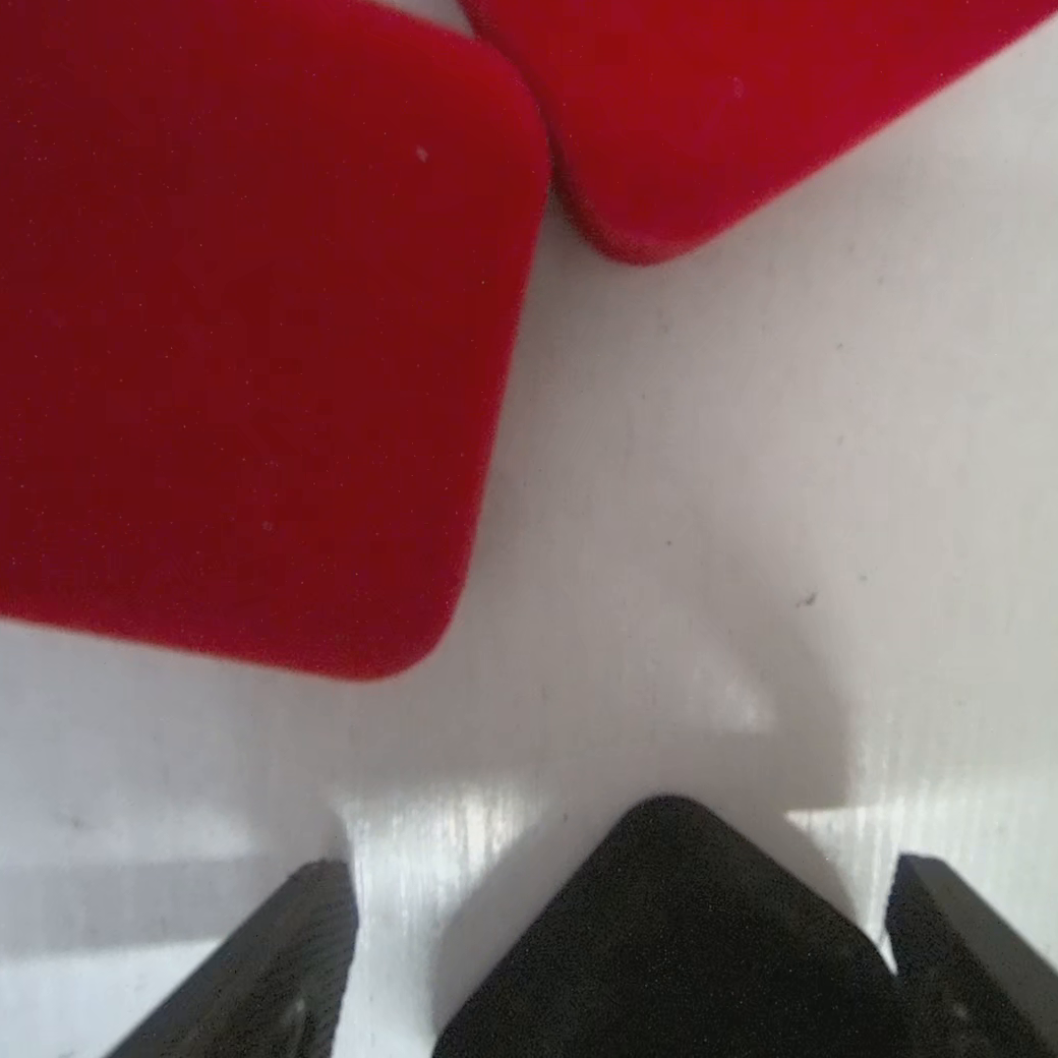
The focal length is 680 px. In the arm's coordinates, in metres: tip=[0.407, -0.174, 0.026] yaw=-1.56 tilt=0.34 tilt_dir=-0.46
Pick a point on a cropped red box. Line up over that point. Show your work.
Cropped red box: at (770, 16)
Where the gripper would land: (576, 846)
Gap right in the picture ≈ 0.017 m
Gap up in the picture ≈ 0.097 m
Picture right, in the arm's axes = (cos(yaw), sin(yaw)) = (cos(-1.56), sin(-1.56)) = (0.011, -1.000)
Picture up, in the arm's axes = (-sin(yaw), cos(yaw)) = (1.000, 0.011)
Move = gap right × picture right + gap up × picture up = 0.017 × (0.011, -1.000) + 0.097 × (1.000, 0.011) = (0.097, -0.016) m
New position = tip + move = (0.407, -0.174) + (0.097, -0.016) = (0.504, -0.190) m
Distance to move = √(0.097² + (-0.016)²) = 0.098 m
Lined up before the move (within 0.02 m)? 0.098 ≥ 0.02, so no
